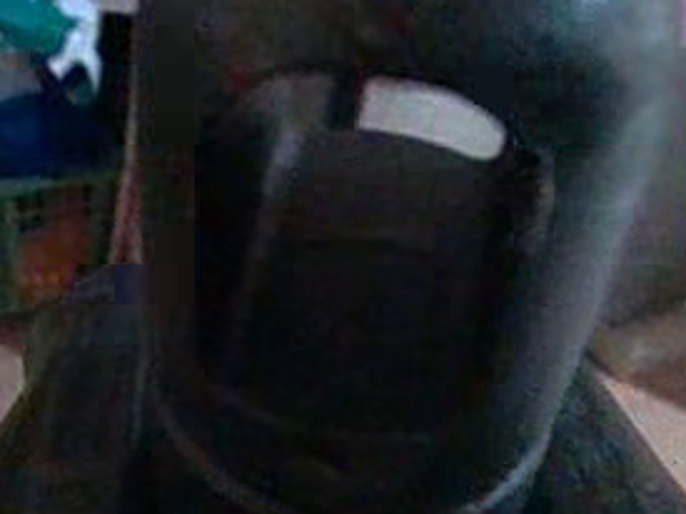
The surface at (135, 495) appears at a camera distance of 0.06 m.
The camera depth at the surface at (98, 437) is 0.06 m.
The surface at (41, 263) appears at a camera distance of 1.01 m.
The estimated distance from the surface at (98, 437) to the surface at (41, 263) is 1.00 m.
Straight-line distance, the surface at (61, 218) to the surface at (108, 457): 0.96 m.
Measured from the camera, the surface at (93, 51) is 0.82 m away.
